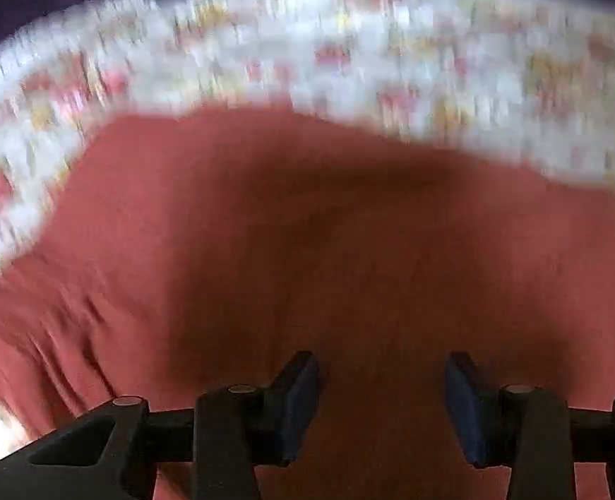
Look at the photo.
Q: Relative to the camera, is the floral sheet located at <459, 54> nearer than pixel <412, 436>? (Y/N)
A: N
Q: What's the depth to the pants located at <389, 255>?
A: about 0.174 metres
Q: depth check: pixel <261, 285> vs pixel <164, 34>, which is farther
A: pixel <164, 34>
